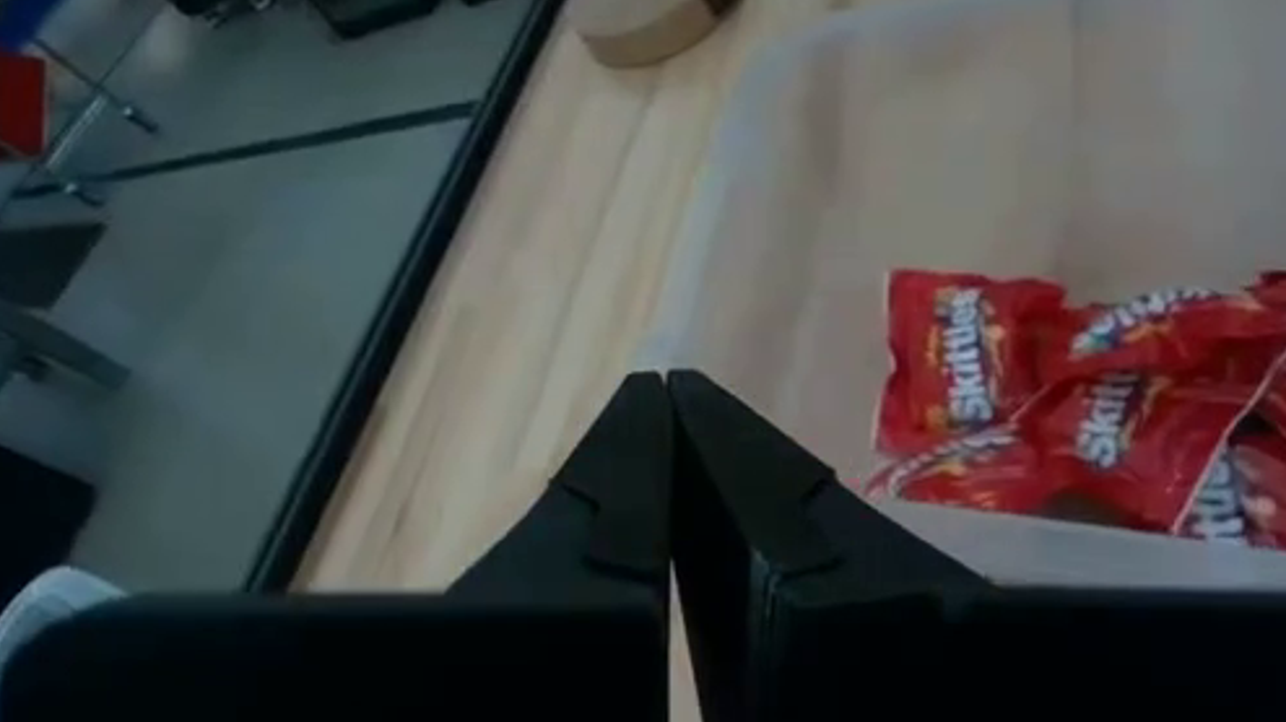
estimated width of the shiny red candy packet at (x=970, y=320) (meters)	0.055
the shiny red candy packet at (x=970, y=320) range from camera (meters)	0.339
